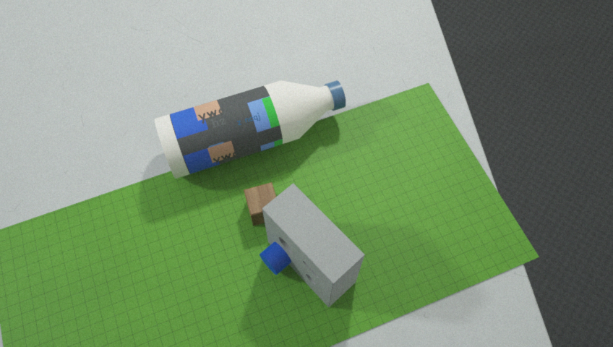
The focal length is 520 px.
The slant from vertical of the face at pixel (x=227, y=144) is 31 deg.
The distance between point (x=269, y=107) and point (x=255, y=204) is 0.097 metres.
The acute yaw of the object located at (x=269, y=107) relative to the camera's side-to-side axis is 21 deg.
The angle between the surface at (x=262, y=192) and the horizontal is 0 deg.
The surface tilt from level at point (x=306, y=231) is 0 deg.
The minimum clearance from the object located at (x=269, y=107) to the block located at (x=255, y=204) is 0.038 metres.
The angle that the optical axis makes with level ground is 63 deg.
